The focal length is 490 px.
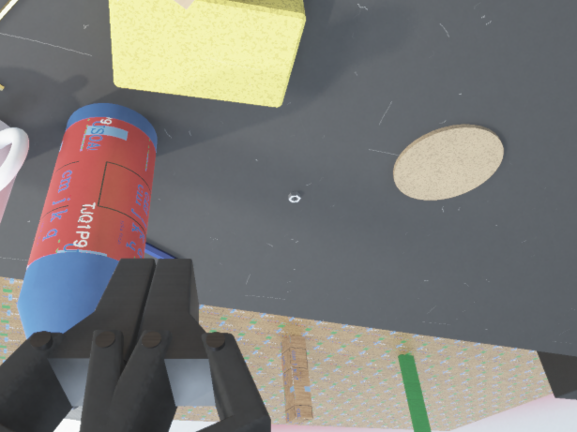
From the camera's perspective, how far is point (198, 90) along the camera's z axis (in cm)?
31.3

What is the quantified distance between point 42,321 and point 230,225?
0.795 feet

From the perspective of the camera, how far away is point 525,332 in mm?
792

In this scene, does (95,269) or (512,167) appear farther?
(512,167)

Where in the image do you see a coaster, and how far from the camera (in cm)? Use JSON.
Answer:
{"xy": [447, 162], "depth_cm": 43.0}

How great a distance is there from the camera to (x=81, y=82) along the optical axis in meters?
0.337

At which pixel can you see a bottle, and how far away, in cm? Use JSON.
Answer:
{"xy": [88, 220], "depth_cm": 29.2}

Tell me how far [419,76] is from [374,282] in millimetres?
317

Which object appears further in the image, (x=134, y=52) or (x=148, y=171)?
(x=148, y=171)

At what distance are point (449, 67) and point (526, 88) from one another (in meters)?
0.071

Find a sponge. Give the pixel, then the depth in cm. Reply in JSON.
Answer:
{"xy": [207, 42], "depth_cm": 28.6}

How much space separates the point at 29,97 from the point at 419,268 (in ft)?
1.468

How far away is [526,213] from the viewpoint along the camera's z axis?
1.679 ft

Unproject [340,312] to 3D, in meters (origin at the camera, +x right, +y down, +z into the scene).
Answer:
(0.072, 0.134, 0.676)

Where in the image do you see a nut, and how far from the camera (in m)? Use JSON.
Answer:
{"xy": [294, 197], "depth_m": 0.459}

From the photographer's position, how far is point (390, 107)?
378 mm

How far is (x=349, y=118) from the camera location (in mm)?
384

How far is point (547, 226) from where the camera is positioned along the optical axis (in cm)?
53.6

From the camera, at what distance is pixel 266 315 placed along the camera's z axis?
2.821 meters

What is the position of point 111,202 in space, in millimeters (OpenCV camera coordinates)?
(-111, -8, 306)

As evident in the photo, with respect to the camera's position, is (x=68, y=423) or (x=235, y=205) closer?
(x=68, y=423)
